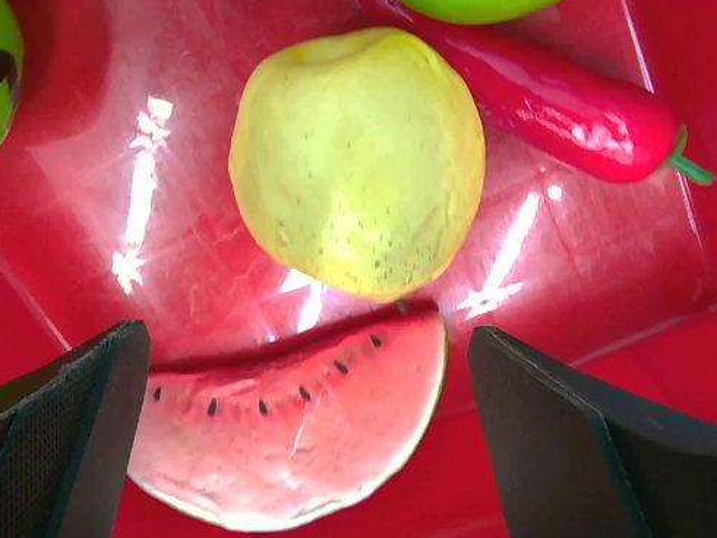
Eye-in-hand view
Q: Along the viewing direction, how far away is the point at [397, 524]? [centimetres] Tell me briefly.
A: The point at [397, 524] has a depth from the camera of 21.8 cm.
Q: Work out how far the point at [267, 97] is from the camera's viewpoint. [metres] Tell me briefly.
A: The point at [267, 97] is at a depth of 0.148 m.
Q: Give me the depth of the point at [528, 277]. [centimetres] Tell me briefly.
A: Measured from the camera, the point at [528, 277] is 23.3 cm away.
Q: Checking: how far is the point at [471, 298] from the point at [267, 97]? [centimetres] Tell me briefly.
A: The Euclidean distance from the point at [471, 298] to the point at [267, 97] measures 12.5 cm.
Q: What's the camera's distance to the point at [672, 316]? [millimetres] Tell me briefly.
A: Along the camera's viewing axis, the point at [672, 316] is 241 mm out.
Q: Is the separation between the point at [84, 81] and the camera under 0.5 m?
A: yep
